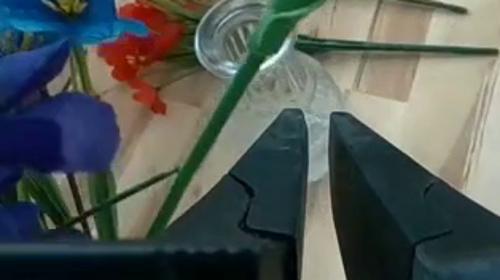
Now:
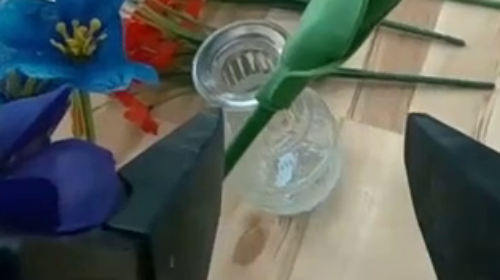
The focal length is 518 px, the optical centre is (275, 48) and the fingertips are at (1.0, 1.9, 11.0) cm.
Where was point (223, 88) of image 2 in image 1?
[225, 57]
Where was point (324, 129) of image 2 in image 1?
[328, 99]
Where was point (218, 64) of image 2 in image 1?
[220, 35]
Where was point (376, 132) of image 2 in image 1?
[382, 102]
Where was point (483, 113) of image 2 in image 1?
[488, 79]
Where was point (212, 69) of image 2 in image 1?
[214, 39]
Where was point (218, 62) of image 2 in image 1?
[220, 34]
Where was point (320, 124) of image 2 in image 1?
[325, 94]
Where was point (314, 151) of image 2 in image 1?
[319, 121]
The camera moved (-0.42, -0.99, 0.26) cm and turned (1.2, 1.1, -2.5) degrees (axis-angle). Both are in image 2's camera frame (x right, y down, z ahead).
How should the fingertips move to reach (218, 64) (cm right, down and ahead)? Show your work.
In image 1: (220, 35)
Lens distortion: small
Corrected for the turn = (220, 35) rotated by (-1.2, -1.1, 2.5) degrees = (210, 43)
Parallax in y = 43 - 64 = -21 px
Pixels from centre = 43 - 48 = -5 px
Depth = (focal length * move down - pixels from centre * move ahead) / parallax = (518 * (-0.99) - (-5) * 0.26) / (-21) = (-512.82 - (-1.3)) / (-21) = -511.52 / (-21) = 24.4 cm
Right of the camera = (x - centre x) * depth / focal length = (218 - 275) * 24.4 / 518 = -2.7 cm
Down from the camera = (y - centre y) * depth / focal length = (64 - 48) * 24.4 / 518 = 0.8 cm
From the fingertips = (right, down, depth) - fingertips = (-2.7, 0.8, 24.4) - (1.0, 1.9, 11.0) = (-3.7, -1.1, 13.4) cm
Would the fingertips close on that exact spot? no
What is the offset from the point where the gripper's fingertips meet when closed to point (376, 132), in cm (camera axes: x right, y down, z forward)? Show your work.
In image 1: (382, 102)
Lens distortion: small, but there's too little parallax to triangulate reliably
Depth ~ 34.8 cm
Right of the camera = (x - centre x) * depth / focal length = (376 - 275) * 34.8 / 518 = 6.8 cm
Down from the camera = (y - centre y) * depth / focal length = (132 - 48) * 34.8 / 518 = 5.6 cm
From the fingertips = (right, down, depth) - fingertips = (6.8, 5.6, 34.8) - (1.0, 1.9, 11.0) = (5.8, 3.7, 23.8) cm
Would the fingertips close on that exact spot? no
